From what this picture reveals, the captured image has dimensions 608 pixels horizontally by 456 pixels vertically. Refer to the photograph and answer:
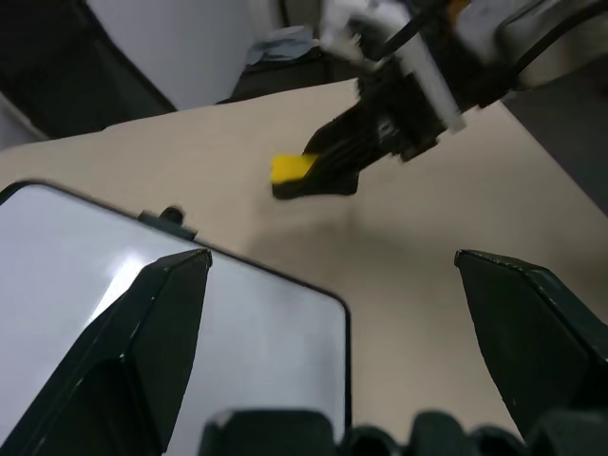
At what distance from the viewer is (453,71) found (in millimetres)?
209

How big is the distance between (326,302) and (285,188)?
0.093 meters

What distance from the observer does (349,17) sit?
18.4 cm

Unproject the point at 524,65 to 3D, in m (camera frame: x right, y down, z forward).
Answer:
(0.120, -0.090, 0.201)

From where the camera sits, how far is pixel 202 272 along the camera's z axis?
3.87 inches

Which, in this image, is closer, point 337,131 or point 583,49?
point 583,49

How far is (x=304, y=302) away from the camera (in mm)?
230

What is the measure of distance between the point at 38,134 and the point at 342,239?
0.694 metres

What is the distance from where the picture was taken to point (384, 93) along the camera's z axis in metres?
0.219

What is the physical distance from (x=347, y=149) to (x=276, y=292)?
0.104m

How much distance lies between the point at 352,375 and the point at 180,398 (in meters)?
0.155

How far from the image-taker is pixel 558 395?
6.4cm

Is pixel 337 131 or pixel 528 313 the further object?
pixel 337 131

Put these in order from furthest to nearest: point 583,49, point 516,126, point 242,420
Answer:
1. point 516,126
2. point 583,49
3. point 242,420

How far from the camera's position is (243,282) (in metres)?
0.219

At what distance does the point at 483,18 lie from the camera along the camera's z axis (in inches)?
7.92

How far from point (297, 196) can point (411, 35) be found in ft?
0.458

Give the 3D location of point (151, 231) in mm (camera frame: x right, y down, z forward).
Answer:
(-87, 1, 212)

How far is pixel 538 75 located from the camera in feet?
0.670

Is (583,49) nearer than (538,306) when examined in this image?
No

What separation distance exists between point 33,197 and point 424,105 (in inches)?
8.72

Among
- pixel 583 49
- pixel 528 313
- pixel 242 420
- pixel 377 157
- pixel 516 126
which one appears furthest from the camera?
pixel 516 126

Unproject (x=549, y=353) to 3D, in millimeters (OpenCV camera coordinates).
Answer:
(44, 22, 66)
